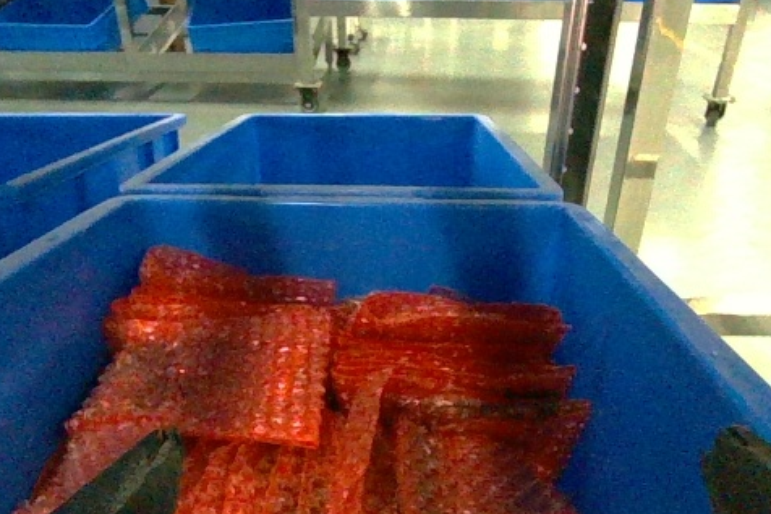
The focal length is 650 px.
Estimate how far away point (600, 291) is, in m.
0.371
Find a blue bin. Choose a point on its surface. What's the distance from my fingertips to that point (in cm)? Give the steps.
Where the fingertips would meet: at (436, 446), depth ≈ 10.1 cm
Blue bin: at (428, 156), depth ≈ 92.6 cm
Ahead = object depth - fingertip depth = 92.6 - 10.1 = 82.5 cm
Right of the fingertips ≈ 6.1 cm
Down from the fingertips ≈ -22.7 cm
Straight-line distance = √(ahead² + right² + down²) = √(82.5² + 6.1² + (-22.7)²) = 85.8 cm
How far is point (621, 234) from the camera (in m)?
0.771
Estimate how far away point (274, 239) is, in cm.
49.1
